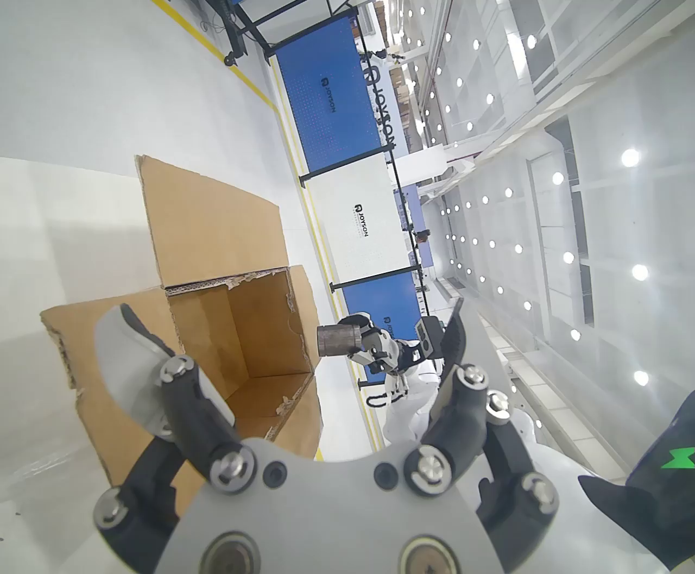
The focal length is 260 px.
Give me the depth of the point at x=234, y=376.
0.53 meters.

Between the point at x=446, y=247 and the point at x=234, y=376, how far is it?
7.55 meters.

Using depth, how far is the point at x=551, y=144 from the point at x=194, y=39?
5.60 meters.

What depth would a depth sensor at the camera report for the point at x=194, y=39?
1.63 meters.

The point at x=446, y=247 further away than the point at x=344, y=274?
Yes.

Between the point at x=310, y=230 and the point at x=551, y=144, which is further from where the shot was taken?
The point at x=551, y=144.

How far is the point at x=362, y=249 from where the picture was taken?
3.15 meters.

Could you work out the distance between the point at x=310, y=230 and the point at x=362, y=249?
0.67 meters.

